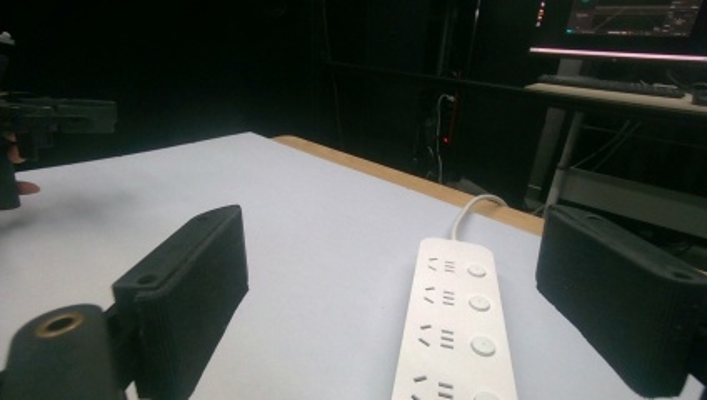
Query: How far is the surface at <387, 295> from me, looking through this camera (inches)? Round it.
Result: 12in.
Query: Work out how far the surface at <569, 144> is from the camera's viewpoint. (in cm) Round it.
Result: 157cm.
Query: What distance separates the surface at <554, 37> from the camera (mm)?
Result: 1487mm.
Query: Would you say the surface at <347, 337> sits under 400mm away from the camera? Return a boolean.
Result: True
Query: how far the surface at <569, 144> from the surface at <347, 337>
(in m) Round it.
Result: 1.64m.
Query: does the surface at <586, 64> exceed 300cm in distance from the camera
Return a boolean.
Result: False
